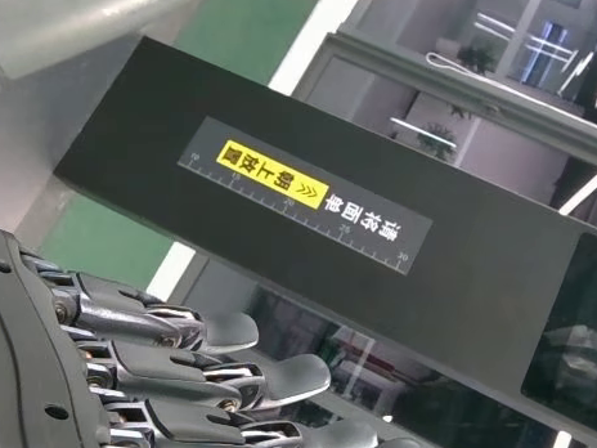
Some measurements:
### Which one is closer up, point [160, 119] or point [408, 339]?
point [408, 339]

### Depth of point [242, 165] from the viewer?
around 44.5 cm

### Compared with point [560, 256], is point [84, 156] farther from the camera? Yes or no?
yes

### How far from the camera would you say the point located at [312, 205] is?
around 42.8 cm

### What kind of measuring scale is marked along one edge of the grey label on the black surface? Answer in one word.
Ruler

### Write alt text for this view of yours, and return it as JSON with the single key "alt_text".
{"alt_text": "Robotic fingers beside a black panel with a grey and yellow label in Chinese"}

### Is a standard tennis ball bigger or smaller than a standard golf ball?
A standard tennis ball is bigger than a standard golf ball.

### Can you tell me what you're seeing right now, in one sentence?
I see my dark, jointed robotic fingers near a long black panel that has a grey label with Chinese writing, with a green surface and shiny reflections around it.

